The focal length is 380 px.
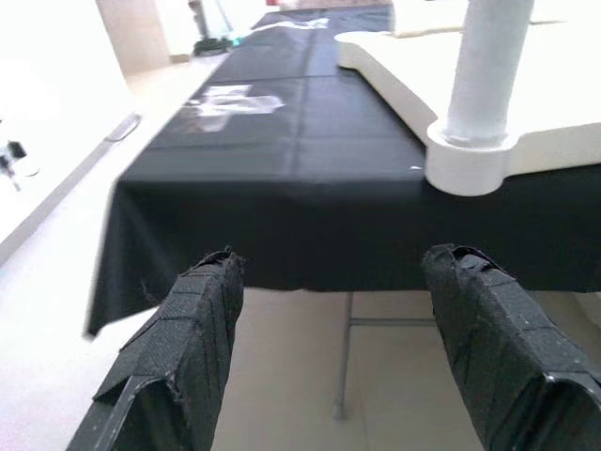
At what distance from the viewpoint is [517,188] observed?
0.258 m

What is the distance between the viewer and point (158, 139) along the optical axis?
35.2 centimetres

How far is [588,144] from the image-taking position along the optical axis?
0.249 m

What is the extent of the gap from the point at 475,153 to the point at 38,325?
1225 millimetres

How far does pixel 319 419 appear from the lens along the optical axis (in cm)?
78.3

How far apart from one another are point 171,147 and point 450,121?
234 mm

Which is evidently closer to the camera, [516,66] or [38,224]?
[516,66]

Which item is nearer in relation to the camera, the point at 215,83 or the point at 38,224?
the point at 215,83

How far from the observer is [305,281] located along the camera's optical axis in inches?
12.35

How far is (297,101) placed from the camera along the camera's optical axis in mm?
414

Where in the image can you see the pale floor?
(75, 249)

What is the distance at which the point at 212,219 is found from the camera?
297 millimetres

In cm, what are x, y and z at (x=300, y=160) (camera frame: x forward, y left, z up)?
(30.4, 0.1, 4.9)

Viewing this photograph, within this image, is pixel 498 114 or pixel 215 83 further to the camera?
pixel 215 83

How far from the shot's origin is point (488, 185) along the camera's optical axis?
23.7cm

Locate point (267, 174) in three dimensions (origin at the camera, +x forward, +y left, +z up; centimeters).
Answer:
(28.8, 2.7, 3.6)

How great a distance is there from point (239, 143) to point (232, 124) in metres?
0.046

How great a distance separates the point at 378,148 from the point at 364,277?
10.7cm
